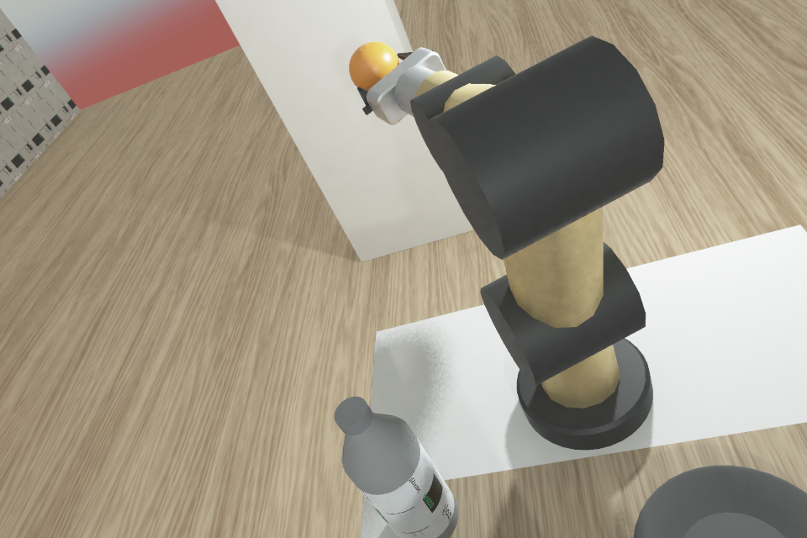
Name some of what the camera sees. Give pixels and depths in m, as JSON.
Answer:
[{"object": "bottle", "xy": [395, 472], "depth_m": 0.517}]

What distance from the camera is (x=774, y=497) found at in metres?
0.51

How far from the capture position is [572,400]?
604 mm

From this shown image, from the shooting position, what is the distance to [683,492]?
1.753 feet

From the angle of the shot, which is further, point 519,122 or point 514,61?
point 514,61

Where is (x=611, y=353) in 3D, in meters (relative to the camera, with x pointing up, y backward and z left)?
(-0.082, -0.587, -0.201)

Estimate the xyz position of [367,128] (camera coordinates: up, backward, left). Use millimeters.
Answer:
(400, -1727, 102)

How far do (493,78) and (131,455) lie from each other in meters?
1.61

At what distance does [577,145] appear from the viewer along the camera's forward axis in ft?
1.16

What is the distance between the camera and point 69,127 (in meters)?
4.86

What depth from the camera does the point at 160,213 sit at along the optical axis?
296.6cm

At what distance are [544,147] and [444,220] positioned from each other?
5.202ft

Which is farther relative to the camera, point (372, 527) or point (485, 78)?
point (485, 78)

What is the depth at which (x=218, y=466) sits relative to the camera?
1623 millimetres

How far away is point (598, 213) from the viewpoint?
0.42 metres

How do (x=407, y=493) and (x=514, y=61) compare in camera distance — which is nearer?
(x=407, y=493)

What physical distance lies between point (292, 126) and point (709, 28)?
1.70 metres

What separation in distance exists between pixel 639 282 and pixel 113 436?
5.606 ft
